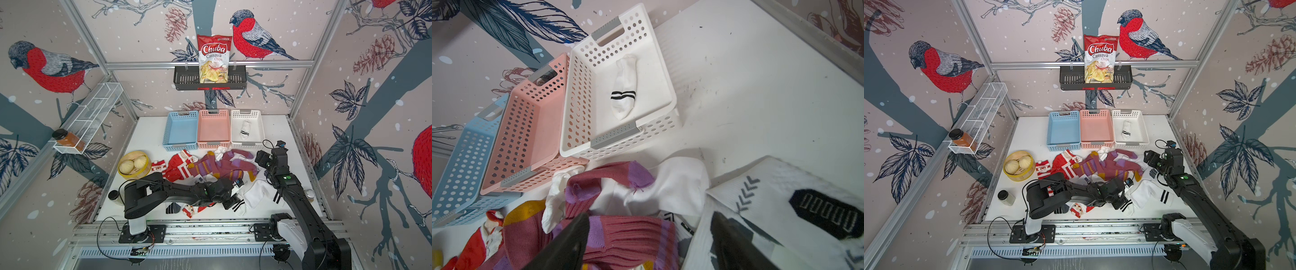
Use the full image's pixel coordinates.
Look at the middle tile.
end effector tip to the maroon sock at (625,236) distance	13.1 cm
